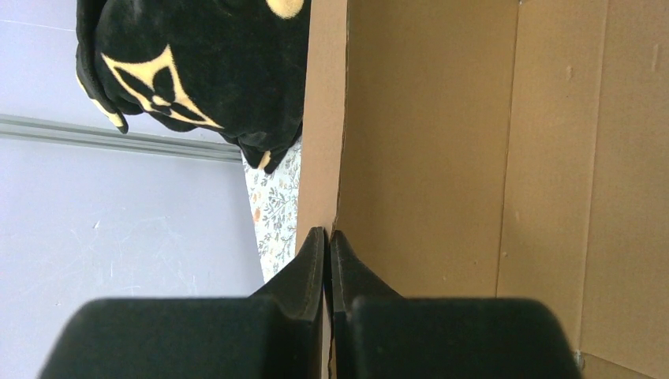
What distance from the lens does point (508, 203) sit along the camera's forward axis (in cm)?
26.5

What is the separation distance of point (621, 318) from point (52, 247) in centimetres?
72.1

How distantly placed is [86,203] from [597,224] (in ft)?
2.409

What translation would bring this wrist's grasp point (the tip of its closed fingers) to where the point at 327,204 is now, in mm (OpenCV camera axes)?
(-2, -14, 7)

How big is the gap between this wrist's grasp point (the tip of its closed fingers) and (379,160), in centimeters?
8.4

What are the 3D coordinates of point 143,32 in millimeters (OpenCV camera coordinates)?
(-219, -182, 382)

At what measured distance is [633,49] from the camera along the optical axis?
0.201 metres

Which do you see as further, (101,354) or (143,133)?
(143,133)

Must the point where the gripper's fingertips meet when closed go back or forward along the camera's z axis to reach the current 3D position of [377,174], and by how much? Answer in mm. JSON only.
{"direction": "forward", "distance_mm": 67}

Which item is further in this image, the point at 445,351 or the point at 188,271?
the point at 188,271

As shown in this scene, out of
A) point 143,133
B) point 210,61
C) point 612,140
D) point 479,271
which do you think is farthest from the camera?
point 143,133

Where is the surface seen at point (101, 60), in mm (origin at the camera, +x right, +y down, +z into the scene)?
(-296, -167, 422)

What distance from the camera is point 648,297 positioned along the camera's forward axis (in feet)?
0.638

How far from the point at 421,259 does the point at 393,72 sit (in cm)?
12.7

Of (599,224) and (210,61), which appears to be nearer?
(599,224)

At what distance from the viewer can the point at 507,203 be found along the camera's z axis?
26.5 centimetres

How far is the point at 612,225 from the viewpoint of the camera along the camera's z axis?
20.9 centimetres

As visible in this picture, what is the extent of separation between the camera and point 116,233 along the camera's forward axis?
60.8cm

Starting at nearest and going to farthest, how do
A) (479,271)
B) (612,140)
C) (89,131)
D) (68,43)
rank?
(612,140), (479,271), (68,43), (89,131)

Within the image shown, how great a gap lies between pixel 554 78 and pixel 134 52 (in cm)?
43.3

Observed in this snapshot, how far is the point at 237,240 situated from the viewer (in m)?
0.725

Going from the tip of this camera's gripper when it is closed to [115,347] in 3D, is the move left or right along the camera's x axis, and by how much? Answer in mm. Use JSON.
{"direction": "left", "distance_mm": 18}

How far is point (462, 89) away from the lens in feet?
0.821

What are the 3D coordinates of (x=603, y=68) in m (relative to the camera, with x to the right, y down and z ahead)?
(0.169, -0.079, 0.213)

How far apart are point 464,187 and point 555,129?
73 millimetres

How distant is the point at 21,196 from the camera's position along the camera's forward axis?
562 millimetres

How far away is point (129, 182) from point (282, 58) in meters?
0.466
